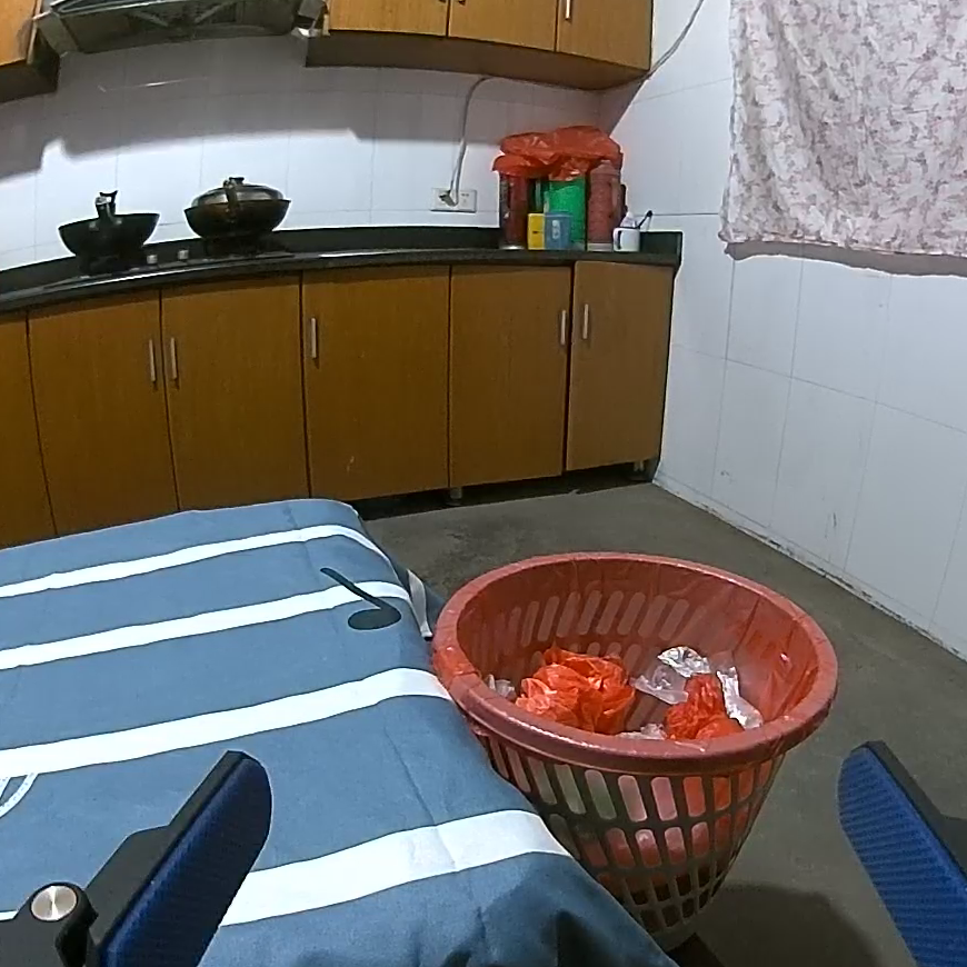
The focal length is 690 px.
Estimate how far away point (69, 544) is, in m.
0.56
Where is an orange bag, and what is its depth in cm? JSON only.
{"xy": [697, 719], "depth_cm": 48.2}
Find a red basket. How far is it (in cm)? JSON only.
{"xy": [659, 819], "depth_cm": 39.3}
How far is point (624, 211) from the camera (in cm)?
221.7
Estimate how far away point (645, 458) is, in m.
2.31
